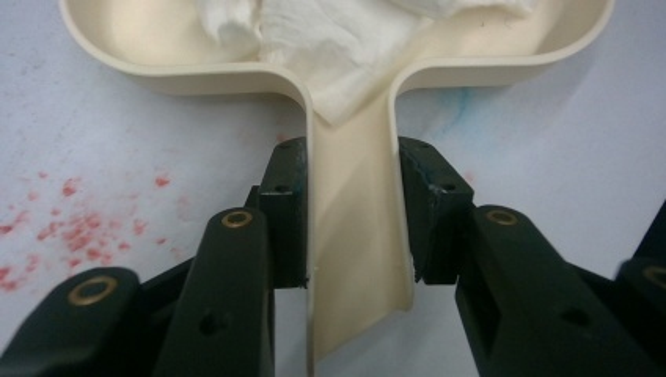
Camera-wise, the surface at (x=110, y=278) or the pan at (x=159, y=54), which is closer? Answer: the surface at (x=110, y=278)
I'd like the distance from the camera to the tissue at (x=321, y=38). Measure in mm. A rough figure will do. Answer: roughly 93mm
Distance from camera: which is greater, the surface at (x=464, y=143) or the surface at (x=261, y=209)? Answer: the surface at (x=464, y=143)
Q: distance between the pan at (x=159, y=54) and the tissue at (x=321, y=38) (mm)? A rough figure will do. Answer: roughly 53mm
